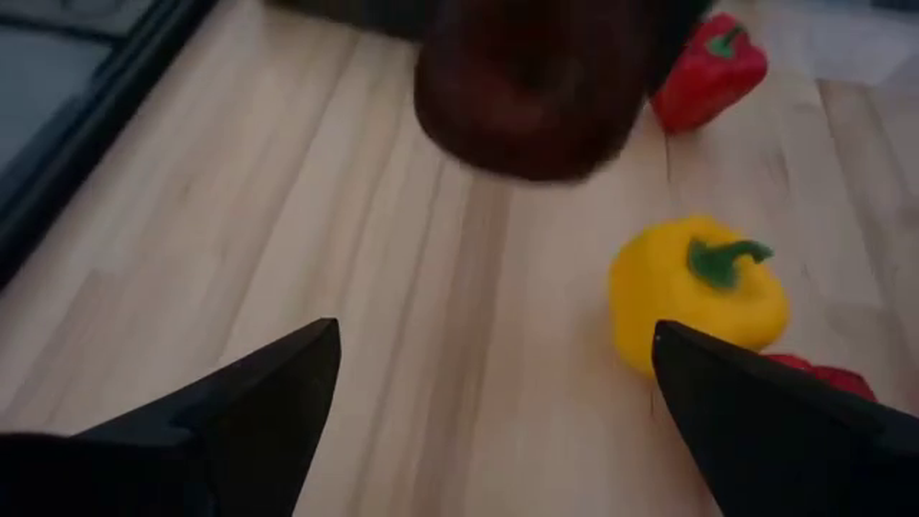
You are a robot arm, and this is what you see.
Estimate how far from the lens the yellow pepper seen at (691, 275) is. Report lengths in m. Answer in JSON.
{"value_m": 0.205}
Going 0.4 m along the direction the fingers point: short of the red pepper seen at (722, 65) still? Answer in JSON.
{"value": false}
What lateral offset separates the yellow pepper seen at (691, 275) from the gripper's fingertips, in m? Answer in JSON. Count right as positive.
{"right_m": 0.091}
What's the horizontal offset of the red pepper seen at (722, 65) from the tool tip in this view, in m? Answer in JSON. Count right as positive.
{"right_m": 0.157}
